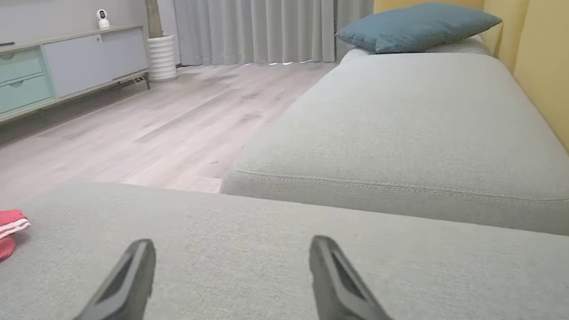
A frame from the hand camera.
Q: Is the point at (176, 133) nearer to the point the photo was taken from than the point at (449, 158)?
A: No
